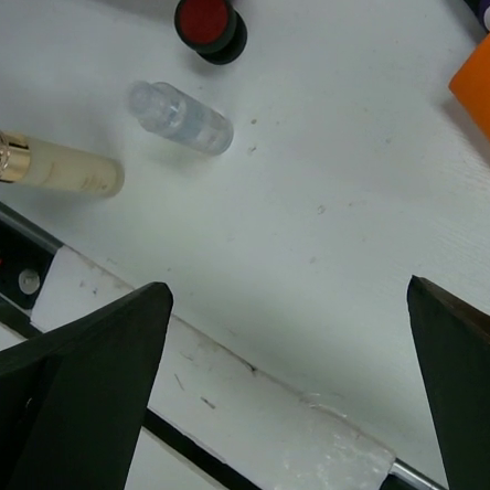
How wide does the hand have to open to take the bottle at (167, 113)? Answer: 1.5 inches.
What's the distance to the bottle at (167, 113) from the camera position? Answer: 13.1 inches.
